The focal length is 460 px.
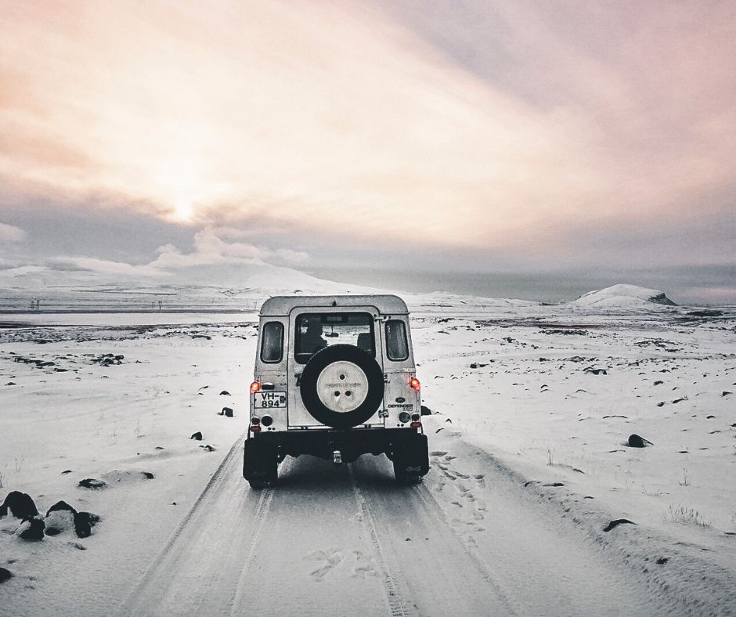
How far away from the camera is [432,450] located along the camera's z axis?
29.1ft

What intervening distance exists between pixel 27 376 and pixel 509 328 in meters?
43.1

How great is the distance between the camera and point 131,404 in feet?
43.0

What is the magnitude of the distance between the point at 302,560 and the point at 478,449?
15.2 feet

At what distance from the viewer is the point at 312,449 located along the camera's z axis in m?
6.55

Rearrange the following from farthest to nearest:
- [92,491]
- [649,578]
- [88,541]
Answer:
1. [92,491]
2. [88,541]
3. [649,578]

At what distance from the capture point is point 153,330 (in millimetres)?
40844

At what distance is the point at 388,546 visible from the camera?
5000 millimetres

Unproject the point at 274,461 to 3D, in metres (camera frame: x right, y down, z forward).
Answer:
(-1.36, 2.23, 6.68)

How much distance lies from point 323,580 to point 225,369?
18.3m

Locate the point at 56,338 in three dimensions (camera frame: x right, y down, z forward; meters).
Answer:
(-21.42, 2.07, 31.50)

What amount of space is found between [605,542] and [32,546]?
614cm

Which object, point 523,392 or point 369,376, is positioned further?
point 523,392

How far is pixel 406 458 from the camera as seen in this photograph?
21.9 ft

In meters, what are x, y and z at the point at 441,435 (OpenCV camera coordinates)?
(1.59, 2.76, 9.94)

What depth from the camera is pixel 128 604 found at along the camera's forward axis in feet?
13.0

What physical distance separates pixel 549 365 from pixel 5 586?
2156cm

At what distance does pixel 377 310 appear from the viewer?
707 centimetres

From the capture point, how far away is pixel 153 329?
41.7 metres

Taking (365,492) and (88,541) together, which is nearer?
(88,541)

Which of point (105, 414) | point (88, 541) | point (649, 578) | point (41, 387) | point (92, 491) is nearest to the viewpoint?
point (649, 578)

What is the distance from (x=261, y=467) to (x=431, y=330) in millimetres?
39177
